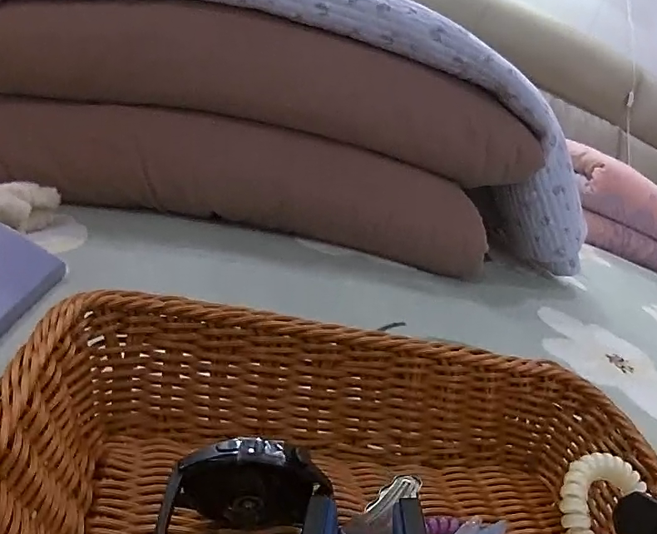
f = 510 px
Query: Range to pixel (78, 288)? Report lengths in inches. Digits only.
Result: 13.2
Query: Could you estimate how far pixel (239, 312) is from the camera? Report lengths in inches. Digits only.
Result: 9.0
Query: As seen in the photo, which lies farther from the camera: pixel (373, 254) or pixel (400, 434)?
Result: pixel (373, 254)
